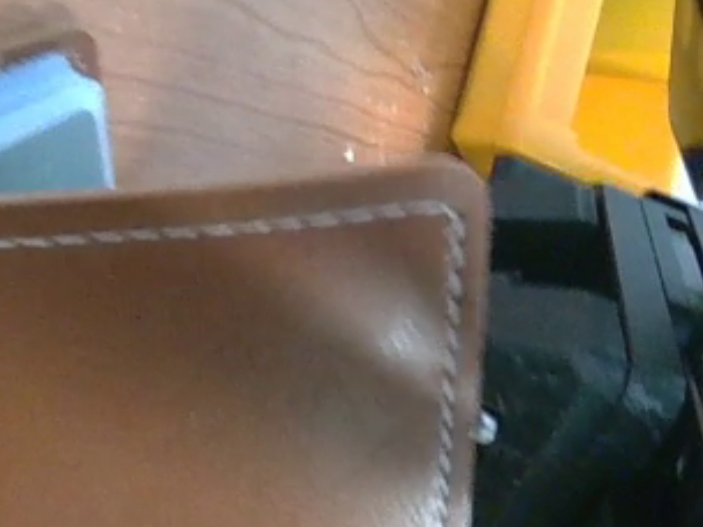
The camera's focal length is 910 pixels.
Does pixel [255, 403] sit beyond the 7.7 inches mark from the camera?
(a) Yes (b) No
Answer:
(b)
camera-to-pixel [204, 33] minus camera-to-pixel [35, 42]?
(a) 3.0 inches (b) 1.7 inches
Answer:
(b)
If I'm looking through this camera, how far away is pixel [105, 428]?
(a) 3.3 inches (b) 4.9 inches
Answer:
(a)
Can you tell how far pixel [505, 24] is from the camera?
(a) 7.4 inches (b) 13.6 inches
Answer:
(b)
6 inches: is pixel [359, 357] farther than that from the camera?
(a) No (b) Yes
Answer:
(a)
